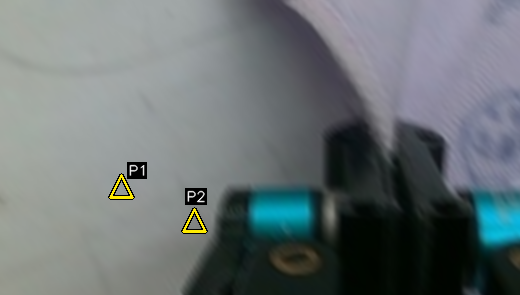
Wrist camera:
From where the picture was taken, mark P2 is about 11 cm away.
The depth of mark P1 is 11 cm.
